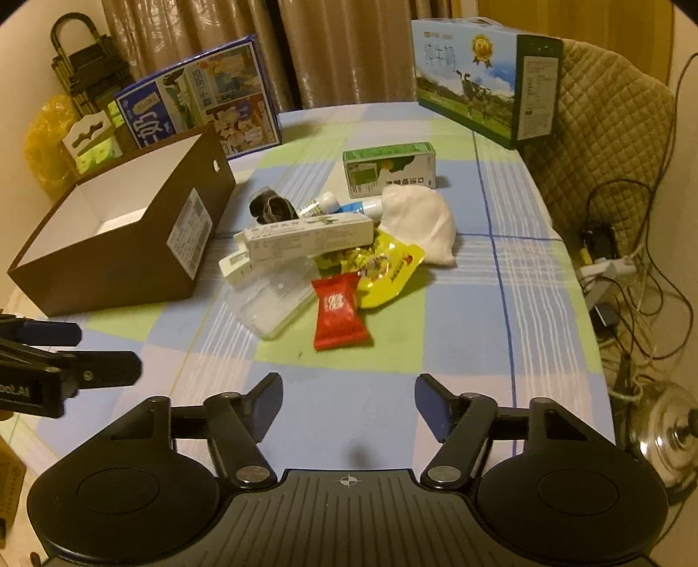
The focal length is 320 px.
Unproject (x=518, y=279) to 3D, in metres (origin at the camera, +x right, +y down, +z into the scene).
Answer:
(0.168, -0.022, 0.293)

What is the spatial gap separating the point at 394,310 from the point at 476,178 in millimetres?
251

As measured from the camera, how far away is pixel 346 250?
32.6 centimetres

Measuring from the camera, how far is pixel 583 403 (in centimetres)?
20.3

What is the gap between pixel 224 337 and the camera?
0.995 feet

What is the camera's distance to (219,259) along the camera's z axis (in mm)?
383

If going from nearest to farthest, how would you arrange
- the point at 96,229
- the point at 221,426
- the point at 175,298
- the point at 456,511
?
the point at 456,511 → the point at 221,426 → the point at 175,298 → the point at 96,229

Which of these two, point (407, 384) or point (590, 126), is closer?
point (407, 384)

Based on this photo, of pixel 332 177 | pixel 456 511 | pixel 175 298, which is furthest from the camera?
pixel 332 177

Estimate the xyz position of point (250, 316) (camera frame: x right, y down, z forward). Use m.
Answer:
(-0.097, 0.015, 0.314)

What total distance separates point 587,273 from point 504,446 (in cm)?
62.1

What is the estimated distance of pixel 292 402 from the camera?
250 millimetres

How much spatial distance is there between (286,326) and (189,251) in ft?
0.52

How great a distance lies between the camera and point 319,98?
1430mm

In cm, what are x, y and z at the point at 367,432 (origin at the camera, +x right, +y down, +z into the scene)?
(1.4, 9.6, 22.7)

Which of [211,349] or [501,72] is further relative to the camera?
[501,72]

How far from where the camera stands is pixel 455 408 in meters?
0.09

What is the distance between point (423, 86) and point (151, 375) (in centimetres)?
68.3

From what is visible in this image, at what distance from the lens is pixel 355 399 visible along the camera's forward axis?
0.805 ft

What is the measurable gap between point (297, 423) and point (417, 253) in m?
0.18

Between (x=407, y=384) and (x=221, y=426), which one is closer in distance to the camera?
(x=221, y=426)

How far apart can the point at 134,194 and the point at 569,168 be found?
35.52 inches

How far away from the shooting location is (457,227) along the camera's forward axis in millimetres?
350
